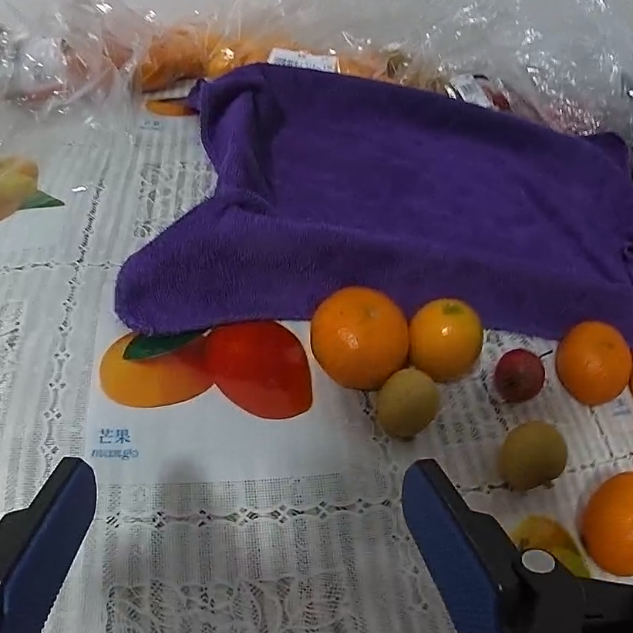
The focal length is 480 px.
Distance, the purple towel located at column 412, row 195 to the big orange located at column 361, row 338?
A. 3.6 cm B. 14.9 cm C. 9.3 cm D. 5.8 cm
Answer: B
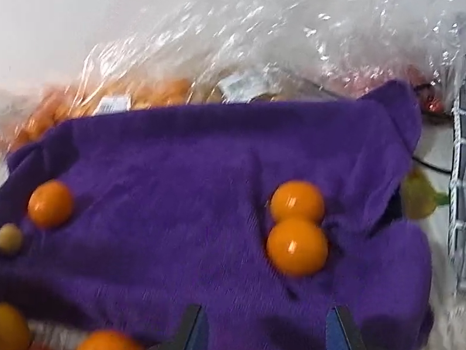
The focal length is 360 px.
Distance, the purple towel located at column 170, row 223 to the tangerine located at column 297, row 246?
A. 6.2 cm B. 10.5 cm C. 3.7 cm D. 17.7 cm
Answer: B
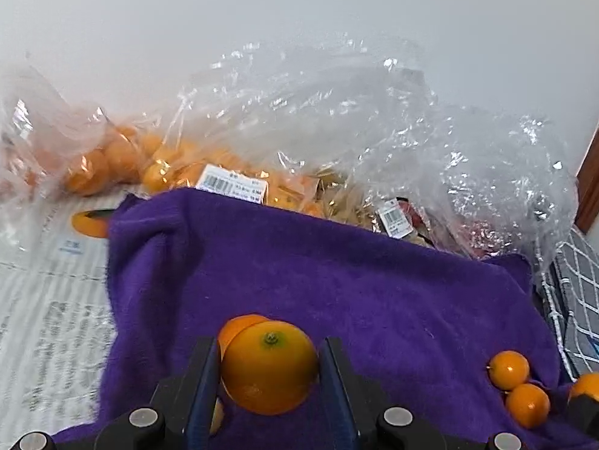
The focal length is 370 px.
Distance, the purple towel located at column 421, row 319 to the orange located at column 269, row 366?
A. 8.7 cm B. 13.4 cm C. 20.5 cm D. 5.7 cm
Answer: C
